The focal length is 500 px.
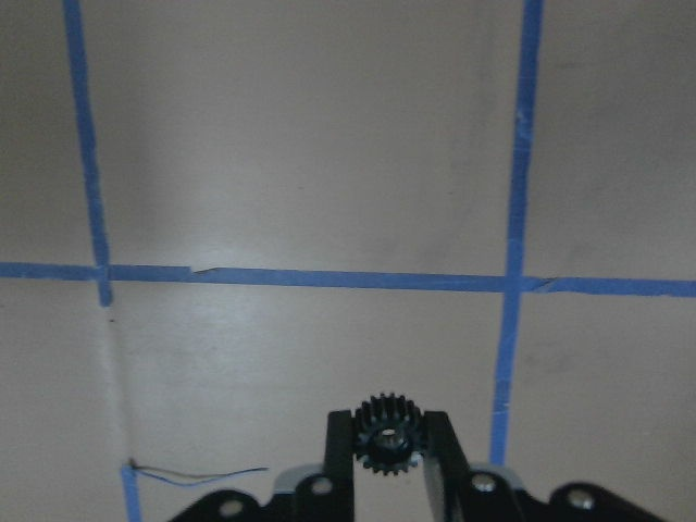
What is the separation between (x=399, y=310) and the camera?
304 millimetres

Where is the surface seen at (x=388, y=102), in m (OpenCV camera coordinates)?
(0.019, -0.084, 0.273)

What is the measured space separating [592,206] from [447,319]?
0.341 ft

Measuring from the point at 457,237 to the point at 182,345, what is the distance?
183 millimetres

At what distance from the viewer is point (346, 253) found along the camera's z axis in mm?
296

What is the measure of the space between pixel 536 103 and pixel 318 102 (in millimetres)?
117

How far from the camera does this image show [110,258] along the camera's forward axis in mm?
304

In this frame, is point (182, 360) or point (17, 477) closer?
point (182, 360)

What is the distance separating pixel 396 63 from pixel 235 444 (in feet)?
0.847

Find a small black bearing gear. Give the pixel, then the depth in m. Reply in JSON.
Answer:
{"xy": [386, 426], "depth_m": 0.143}

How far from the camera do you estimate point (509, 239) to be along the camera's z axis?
0.948ft

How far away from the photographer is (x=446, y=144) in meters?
0.277

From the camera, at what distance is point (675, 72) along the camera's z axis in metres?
0.261

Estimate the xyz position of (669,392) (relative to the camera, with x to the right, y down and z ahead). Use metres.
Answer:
(0.194, 0.083, 0.309)

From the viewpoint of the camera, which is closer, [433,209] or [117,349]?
[433,209]

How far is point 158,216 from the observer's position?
11.65 inches

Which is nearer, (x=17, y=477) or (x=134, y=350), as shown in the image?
(x=134, y=350)

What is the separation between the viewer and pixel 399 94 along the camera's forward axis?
0.271 meters
